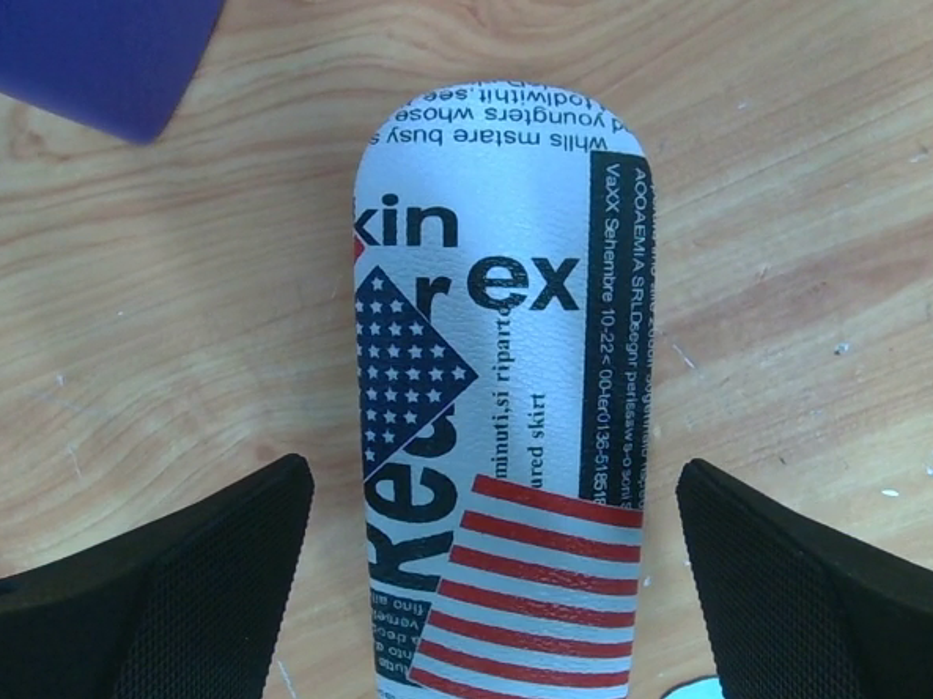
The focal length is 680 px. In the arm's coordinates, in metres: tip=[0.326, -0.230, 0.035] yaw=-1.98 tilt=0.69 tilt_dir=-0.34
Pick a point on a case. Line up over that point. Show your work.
Case: pixel (499, 425)
Going straight down, the gripper lands at: (490, 469)
Gap right in the image ≈ 0.003 m
Gap up in the image ≈ 0.014 m
Image right, in the arm's axes = (cos(yaw), sin(yaw)) = (cos(-1.98), sin(-1.98)) = (-0.398, -0.917)
Image up, in the arm's axes = (-sin(yaw), cos(yaw)) = (0.917, -0.398)
Move = gap right × image right + gap up × image up = 0.003 × (-0.398, -0.917) + 0.014 × (0.917, -0.398) = (0.012, -0.008) m
Target = tip + move = (0.326, -0.230) + (0.012, -0.008) = (0.338, -0.238) m
Length of the move = √(0.012² + (-0.008)²) = 0.014 m
Lined up before moving (within 0.02 m)? 0.014 < 0.02, so yes
